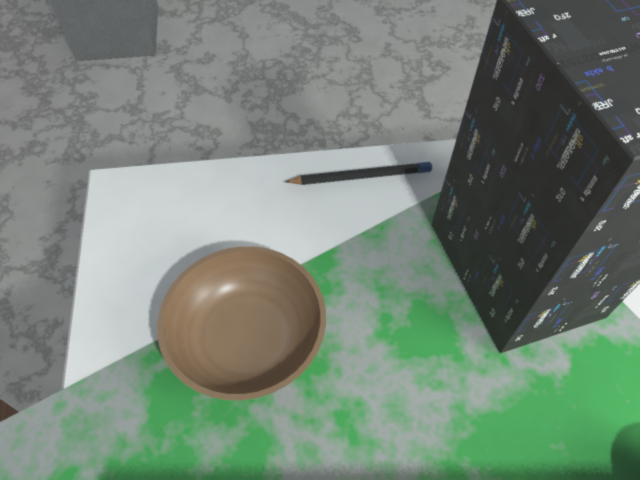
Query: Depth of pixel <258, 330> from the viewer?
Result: ~32.1cm
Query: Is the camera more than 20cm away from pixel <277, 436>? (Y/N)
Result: Y
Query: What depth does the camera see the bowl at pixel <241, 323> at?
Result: ~32.4cm
